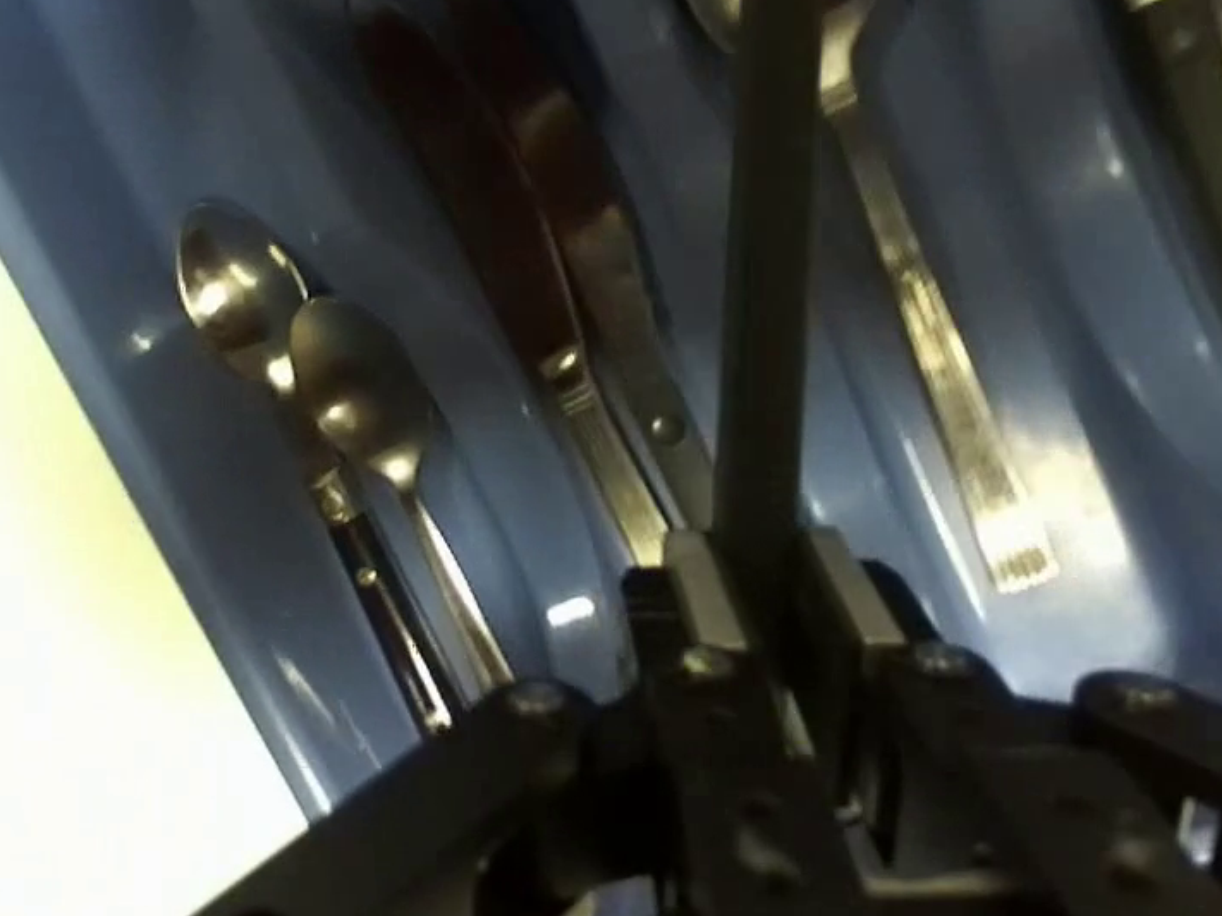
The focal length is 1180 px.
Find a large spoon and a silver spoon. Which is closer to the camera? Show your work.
Large spoon: at (908, 272), depth: about 25.3 cm
Silver spoon: at (767, 272), depth: about 16.5 cm
Comparison: 16.5 < 25.3
Answer: silver spoon
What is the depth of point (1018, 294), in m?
0.249
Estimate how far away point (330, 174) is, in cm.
27.1
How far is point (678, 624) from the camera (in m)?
0.141
